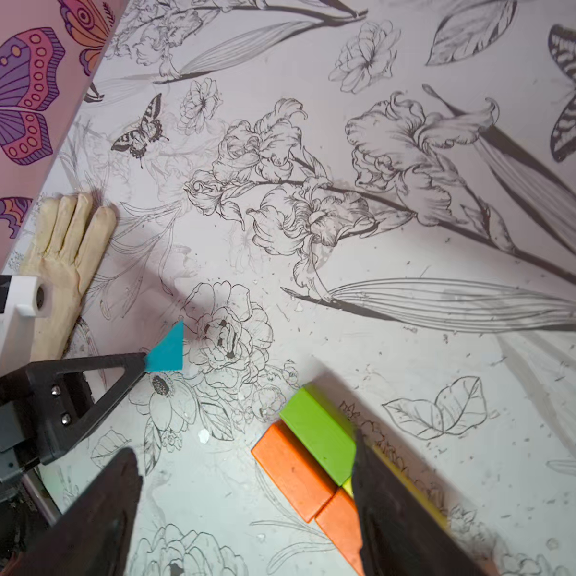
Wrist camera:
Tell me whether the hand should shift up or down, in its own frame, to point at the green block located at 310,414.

Down

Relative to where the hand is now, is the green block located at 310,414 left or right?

Right

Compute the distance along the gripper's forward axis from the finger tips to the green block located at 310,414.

11.1 cm

